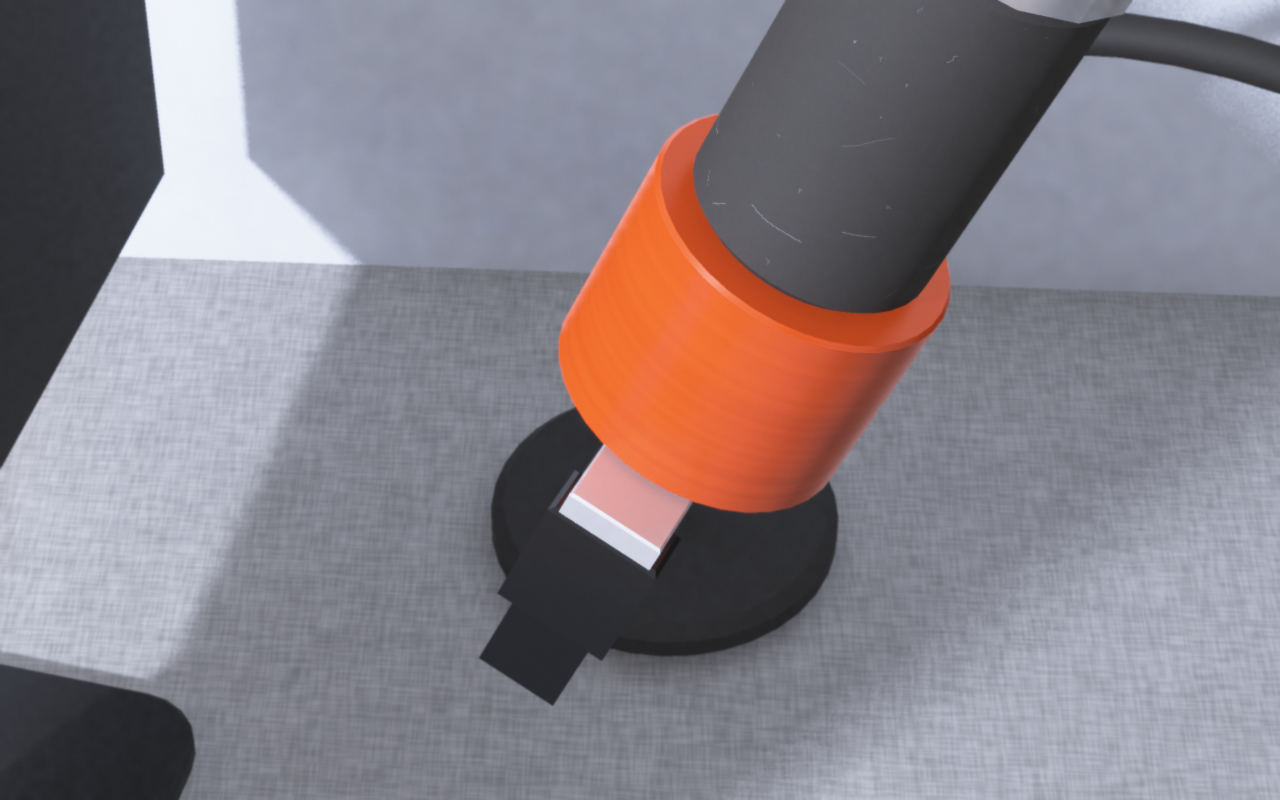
the surface at <562, 701> depth estimate: 103.0 centimeters
the surface at <863, 157> depth estimate: 46.9 centimeters
the surface at <562, 701> to the surface at <823, 551> straight line: 11.9 centimeters
3D distance between the surface at <660, 643> and the surface at <688, 629>: 1.2 centimeters
the surface at <486, 510> / the surface at <863, 157> distance: 64.3 centimeters
the surface at <524, 522> distance from lens: 107.0 centimeters
